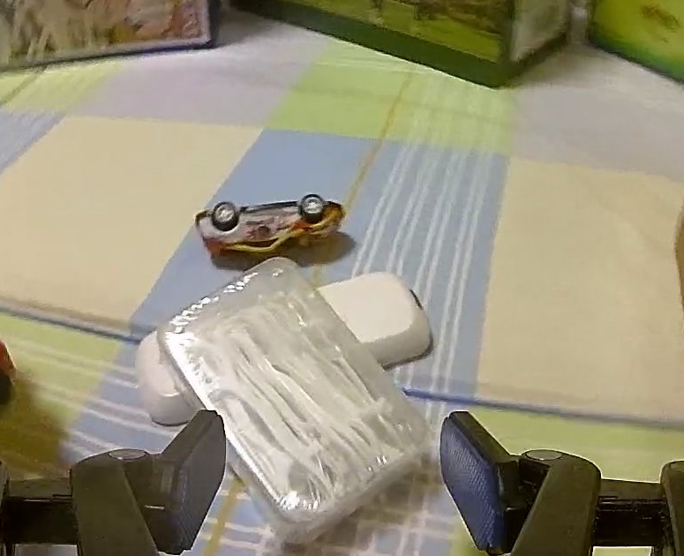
Query: Distance between the surface at (539, 289) and the surface at (238, 432) please
(A) 22.1 cm
(B) 15.5 cm
Result: (B)
Query: Distance between the white flat case at (379, 319) and the surface at (623, 67) please
(A) 34.1 cm
(B) 50.9 cm
Result: (A)
Query: Distance between the surface at (459, 59) and the surface at (531, 1) please
(A) 6.5 cm
(B) 3.9 cm
(C) 1.4 cm
(D) 2.3 cm
Result: (A)
Query: Distance between the surface at (451, 332) and the surface at (116, 208) please
(A) 18.7 cm
(B) 10.5 cm
Result: (A)
